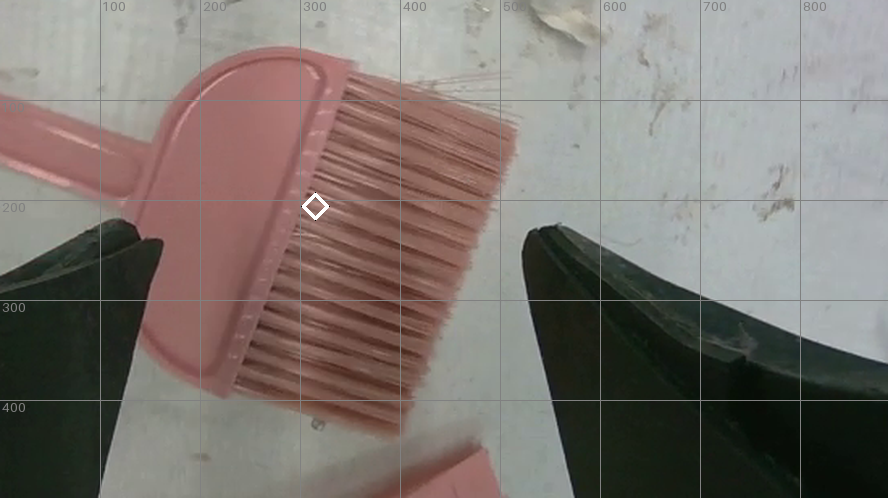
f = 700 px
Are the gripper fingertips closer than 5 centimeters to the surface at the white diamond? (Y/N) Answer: N
